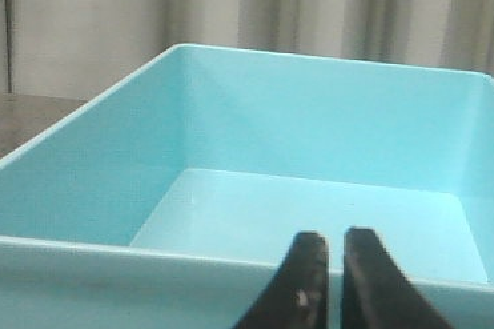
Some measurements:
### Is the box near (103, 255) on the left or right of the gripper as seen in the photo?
left

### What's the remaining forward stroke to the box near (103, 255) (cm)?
7.7

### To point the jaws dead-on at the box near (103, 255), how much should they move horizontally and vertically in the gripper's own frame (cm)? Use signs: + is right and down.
(-6.8, 3.6)

